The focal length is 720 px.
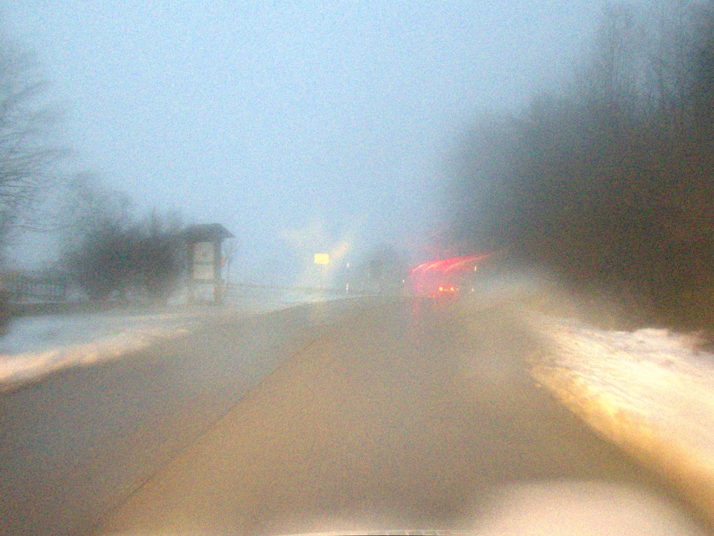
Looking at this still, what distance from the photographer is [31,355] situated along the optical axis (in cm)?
1163

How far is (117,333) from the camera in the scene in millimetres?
16251

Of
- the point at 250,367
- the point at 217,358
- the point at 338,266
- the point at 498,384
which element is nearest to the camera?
the point at 498,384

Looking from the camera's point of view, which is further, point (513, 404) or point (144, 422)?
point (513, 404)

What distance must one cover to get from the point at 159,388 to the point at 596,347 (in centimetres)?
747

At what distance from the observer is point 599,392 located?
767cm

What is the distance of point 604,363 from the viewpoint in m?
10.6

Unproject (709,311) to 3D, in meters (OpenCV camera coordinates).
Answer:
(6.45, 0.77, 12.94)

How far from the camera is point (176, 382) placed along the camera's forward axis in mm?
9295

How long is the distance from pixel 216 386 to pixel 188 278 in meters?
17.8

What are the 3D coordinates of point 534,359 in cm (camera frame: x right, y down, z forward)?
(276, 135, 1107)

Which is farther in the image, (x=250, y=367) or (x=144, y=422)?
(x=250, y=367)

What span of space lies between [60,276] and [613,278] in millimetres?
17727

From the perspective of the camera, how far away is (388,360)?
1152cm

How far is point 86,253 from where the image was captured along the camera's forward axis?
2334 cm

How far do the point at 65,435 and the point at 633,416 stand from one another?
16.7 feet

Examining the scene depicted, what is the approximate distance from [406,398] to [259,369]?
326 cm

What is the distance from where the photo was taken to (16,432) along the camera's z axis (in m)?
6.58

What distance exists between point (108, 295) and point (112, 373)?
48.8 ft

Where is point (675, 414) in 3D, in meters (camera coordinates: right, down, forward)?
(2.99, 1.31, 6.65)

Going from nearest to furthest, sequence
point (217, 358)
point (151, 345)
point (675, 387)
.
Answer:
point (675, 387) → point (217, 358) → point (151, 345)

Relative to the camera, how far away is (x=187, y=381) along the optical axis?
31.3 ft

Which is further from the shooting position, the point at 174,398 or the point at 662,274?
the point at 662,274
